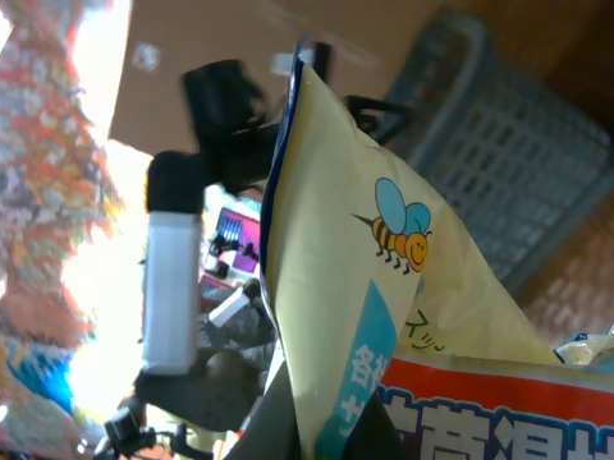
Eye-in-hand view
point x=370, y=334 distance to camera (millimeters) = 80
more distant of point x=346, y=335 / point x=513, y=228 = point x=513, y=228
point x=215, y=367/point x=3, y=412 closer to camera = point x=215, y=367
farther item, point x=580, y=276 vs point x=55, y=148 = point x=55, y=148
